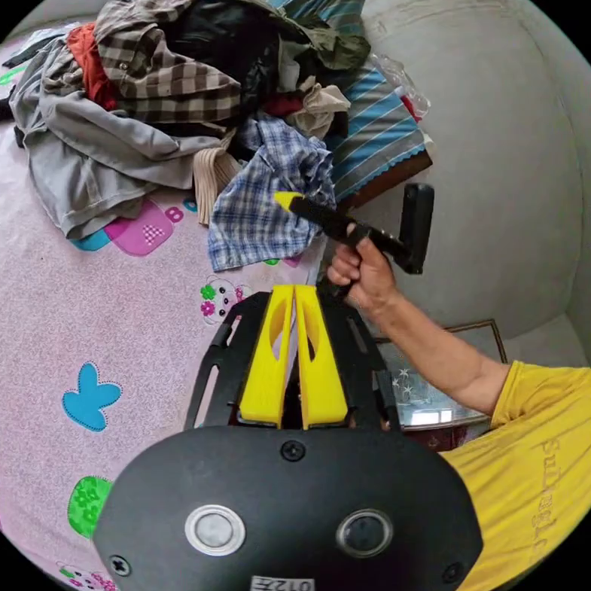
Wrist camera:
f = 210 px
**Question:** From the camera's point of view, which is nearer: pixel column 401, row 162 or pixel column 247, row 131?
**Answer:** Looking at pixel column 401, row 162 and pixel column 247, row 131, what sits nearer the lens is pixel column 247, row 131.

**Question:** How far does pixel column 219, row 201 sit from pixel column 401, row 162?
**Answer:** The segment joining pixel column 401, row 162 and pixel column 219, row 201 has a length of 73.1cm.

**Question:** Please identify which of pixel column 219, row 201 and pixel column 256, row 203 is nearest the camera.
**Answer:** Depth-wise, of pixel column 219, row 201 and pixel column 256, row 203, the nearer is pixel column 219, row 201.

**Question:** In this image, which is closer: pixel column 180, row 171 or pixel column 149, row 160?
**Answer:** The nearer to the camera, of pixel column 180, row 171 and pixel column 149, row 160, is pixel column 149, row 160.

**Question:** Tell me the distance from the viewpoint to pixel column 201, row 348.
**Answer:** The z-distance from the camera to pixel column 201, row 348 is 37.1cm.

